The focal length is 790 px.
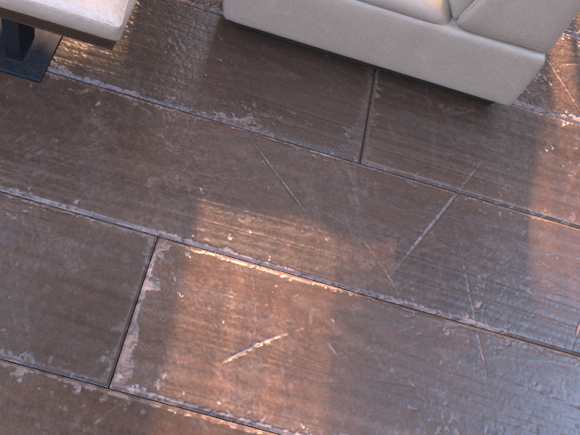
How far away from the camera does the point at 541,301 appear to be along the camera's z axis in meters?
1.80

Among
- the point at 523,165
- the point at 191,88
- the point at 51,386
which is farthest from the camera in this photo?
the point at 523,165

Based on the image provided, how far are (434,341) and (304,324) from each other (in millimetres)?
283

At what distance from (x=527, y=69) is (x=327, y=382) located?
0.87 m

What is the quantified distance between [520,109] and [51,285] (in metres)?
1.25

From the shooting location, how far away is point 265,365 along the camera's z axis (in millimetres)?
1592

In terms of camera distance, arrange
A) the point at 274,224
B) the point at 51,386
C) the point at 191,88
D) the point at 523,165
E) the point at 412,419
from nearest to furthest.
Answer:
the point at 51,386 < the point at 412,419 < the point at 274,224 < the point at 191,88 < the point at 523,165

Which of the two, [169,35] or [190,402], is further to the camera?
[169,35]

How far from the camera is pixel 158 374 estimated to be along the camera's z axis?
60.5 inches

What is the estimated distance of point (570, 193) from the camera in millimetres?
1965

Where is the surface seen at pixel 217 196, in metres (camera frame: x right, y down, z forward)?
(-0.16, -0.05, 1.73)

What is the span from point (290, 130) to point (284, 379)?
584 millimetres

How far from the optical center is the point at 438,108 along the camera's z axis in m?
1.99

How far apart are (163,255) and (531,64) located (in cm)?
96

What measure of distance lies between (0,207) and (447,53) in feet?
3.49

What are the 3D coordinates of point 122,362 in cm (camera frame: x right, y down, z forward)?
(-32, 27, 153)

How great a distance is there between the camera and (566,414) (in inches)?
66.8

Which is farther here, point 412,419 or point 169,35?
point 169,35

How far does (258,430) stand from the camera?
154 centimetres

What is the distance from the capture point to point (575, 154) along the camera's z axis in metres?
2.03

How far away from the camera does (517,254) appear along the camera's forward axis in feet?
6.06

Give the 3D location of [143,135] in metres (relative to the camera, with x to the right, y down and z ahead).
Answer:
(-0.33, -0.18, 1.76)

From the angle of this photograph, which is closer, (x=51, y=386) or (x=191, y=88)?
(x=51, y=386)
